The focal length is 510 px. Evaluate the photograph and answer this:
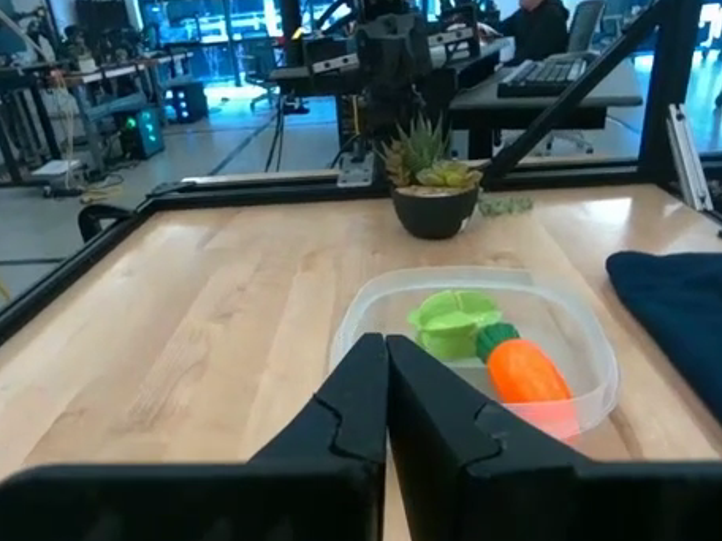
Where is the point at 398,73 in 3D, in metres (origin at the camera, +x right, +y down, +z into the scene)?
(0.038, -0.207, 0.539)

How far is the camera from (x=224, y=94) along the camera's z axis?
4.924 metres

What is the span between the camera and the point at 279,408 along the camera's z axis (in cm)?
35.2

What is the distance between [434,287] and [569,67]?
0.989 metres

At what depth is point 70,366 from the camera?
415mm

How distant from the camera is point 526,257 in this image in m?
0.542

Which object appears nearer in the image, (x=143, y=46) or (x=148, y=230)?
(x=148, y=230)

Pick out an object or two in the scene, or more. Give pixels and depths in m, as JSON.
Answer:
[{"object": "carrot", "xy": [529, 370], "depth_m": 0.306}, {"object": "tupperware", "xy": [591, 397], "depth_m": 0.269}]

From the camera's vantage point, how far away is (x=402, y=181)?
599mm

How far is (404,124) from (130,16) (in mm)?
4739

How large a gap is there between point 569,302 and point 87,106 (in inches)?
186.07

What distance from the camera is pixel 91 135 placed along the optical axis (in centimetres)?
422.0

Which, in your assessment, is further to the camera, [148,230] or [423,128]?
[148,230]

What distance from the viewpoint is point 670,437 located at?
308mm

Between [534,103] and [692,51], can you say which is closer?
[692,51]

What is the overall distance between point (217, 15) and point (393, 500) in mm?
4967

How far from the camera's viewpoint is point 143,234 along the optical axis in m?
0.683

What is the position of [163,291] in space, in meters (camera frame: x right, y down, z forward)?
(-0.206, 0.022, 0.527)
